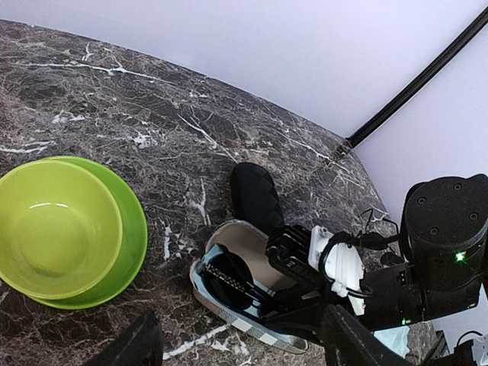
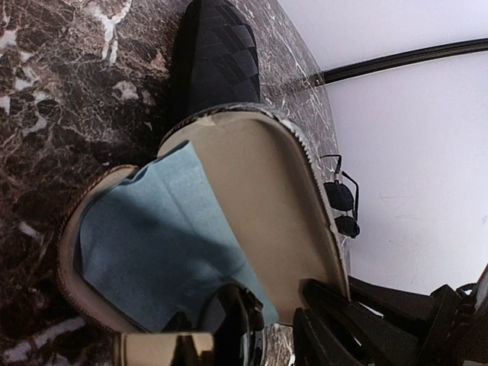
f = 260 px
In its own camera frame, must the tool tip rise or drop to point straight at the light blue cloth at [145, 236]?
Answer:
Up
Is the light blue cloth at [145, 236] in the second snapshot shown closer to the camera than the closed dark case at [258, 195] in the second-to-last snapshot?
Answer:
Yes
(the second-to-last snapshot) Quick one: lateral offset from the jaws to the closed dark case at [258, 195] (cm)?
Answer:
2.3cm right
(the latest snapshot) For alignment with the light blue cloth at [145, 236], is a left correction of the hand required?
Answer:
Yes
